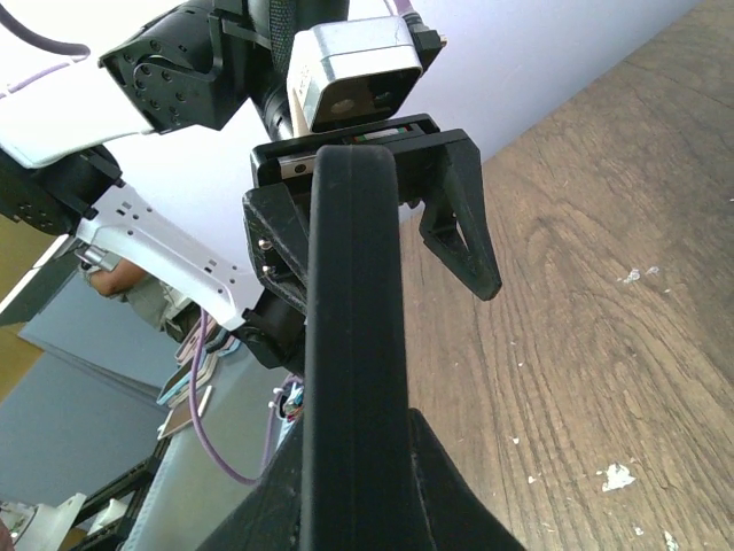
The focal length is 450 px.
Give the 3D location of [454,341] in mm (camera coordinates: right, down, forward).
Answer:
(94, 69, 469)

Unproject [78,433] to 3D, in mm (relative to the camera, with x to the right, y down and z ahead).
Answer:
(-1938, 1068, 2999)

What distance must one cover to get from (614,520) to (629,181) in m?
0.309

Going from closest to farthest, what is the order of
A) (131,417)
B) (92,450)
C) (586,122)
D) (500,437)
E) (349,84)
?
(349,84) < (500,437) < (586,122) < (92,450) < (131,417)

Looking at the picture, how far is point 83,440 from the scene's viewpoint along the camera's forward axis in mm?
3000

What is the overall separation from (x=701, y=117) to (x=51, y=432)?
11.959 feet

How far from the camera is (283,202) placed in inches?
7.85

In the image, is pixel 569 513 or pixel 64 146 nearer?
pixel 569 513

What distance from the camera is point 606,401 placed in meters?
0.314

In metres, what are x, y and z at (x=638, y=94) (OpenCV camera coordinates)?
(0.313, -0.207, 0.508)

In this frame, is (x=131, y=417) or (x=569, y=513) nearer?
(x=569, y=513)

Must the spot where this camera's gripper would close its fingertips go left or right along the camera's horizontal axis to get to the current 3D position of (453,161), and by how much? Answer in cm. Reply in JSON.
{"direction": "right", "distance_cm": 4.3}

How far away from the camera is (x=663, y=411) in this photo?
283 mm

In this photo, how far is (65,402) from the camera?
3.037 m

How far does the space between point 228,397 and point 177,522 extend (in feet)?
0.693

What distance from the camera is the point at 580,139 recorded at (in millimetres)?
532

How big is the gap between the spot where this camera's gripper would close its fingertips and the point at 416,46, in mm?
147

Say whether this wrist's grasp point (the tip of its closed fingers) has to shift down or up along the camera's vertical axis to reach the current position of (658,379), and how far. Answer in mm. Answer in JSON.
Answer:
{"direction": "down", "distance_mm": 35}

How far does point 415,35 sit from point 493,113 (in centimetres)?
57.2

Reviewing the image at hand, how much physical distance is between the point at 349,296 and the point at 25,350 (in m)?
3.784

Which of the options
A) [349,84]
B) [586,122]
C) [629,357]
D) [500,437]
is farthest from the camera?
[586,122]

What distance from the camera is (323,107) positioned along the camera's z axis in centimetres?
17.7

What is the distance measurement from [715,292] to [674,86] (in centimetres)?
28.2

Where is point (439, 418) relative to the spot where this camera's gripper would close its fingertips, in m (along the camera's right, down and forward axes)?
(0.068, 0.099, 0.321)

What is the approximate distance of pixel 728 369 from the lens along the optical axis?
0.272 metres

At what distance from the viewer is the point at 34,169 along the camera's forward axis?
39.8 cm

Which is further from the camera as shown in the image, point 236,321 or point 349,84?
point 236,321
